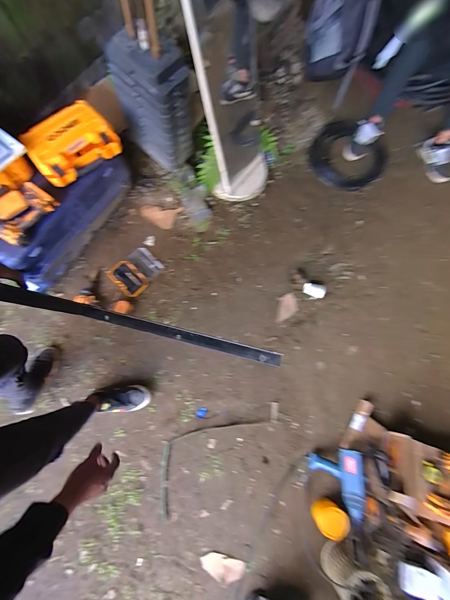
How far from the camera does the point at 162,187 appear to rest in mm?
1456

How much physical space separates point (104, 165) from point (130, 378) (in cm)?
94.8

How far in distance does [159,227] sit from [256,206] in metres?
0.51

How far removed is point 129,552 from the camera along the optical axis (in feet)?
3.58

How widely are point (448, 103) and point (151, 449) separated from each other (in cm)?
239.8

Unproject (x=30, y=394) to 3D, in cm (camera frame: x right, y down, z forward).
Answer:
(-74.8, 36.4, 107.0)

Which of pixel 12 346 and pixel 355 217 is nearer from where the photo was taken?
pixel 12 346

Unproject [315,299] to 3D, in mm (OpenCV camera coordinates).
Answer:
(456, -4, 1401)

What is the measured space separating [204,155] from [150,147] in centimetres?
26.8

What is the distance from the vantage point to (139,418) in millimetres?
1226

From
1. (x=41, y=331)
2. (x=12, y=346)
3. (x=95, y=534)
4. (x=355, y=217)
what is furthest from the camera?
(x=355, y=217)

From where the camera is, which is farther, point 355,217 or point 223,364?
point 355,217

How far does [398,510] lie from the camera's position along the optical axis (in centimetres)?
113.1

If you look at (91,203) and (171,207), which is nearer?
(91,203)

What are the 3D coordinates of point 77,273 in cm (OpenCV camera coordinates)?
(-71.3, -12.8, 134.6)

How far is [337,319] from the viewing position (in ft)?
4.47

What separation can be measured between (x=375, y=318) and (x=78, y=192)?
1.47 meters

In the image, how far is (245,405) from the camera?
1.26m

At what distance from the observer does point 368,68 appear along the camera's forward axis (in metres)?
1.57

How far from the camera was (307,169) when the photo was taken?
153.2 centimetres

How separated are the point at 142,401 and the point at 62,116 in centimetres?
121.8

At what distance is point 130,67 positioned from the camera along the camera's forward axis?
3.272 feet

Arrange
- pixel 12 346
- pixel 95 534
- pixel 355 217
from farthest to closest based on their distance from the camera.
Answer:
pixel 355 217 → pixel 95 534 → pixel 12 346
